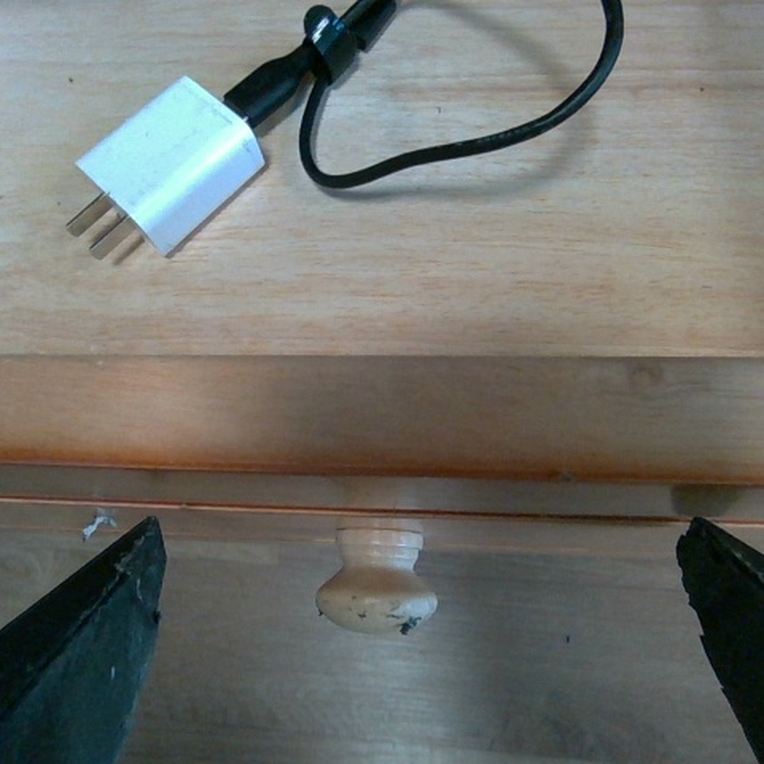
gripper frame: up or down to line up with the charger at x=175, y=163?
It's up in the gripper's frame.
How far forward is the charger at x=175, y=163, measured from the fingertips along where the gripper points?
About 124 millimeters along the axis.
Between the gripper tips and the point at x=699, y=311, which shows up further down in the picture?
The gripper tips are further down in the picture.
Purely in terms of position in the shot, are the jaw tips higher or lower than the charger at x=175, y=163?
In the shot, the jaw tips appear lower than the charger at x=175, y=163.
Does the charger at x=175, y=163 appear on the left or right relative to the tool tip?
Left.
